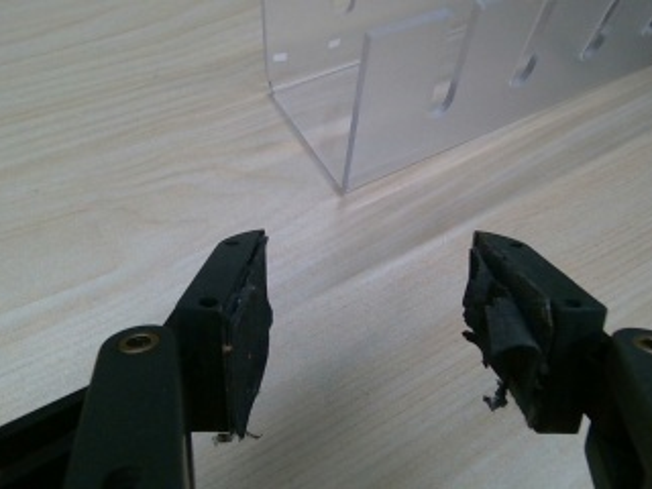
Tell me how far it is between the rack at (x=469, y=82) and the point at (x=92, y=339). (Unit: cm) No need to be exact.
15 cm

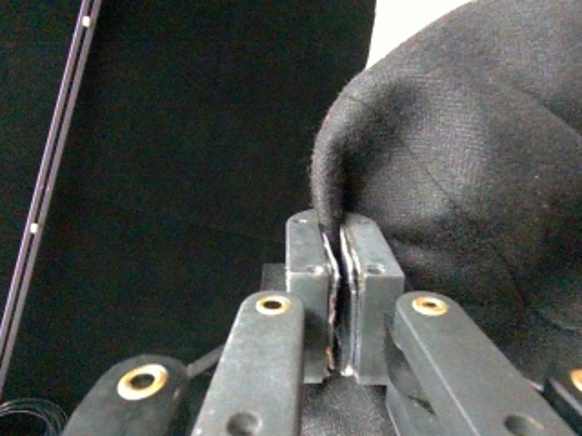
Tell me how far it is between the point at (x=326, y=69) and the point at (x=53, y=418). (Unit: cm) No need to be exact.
130 cm

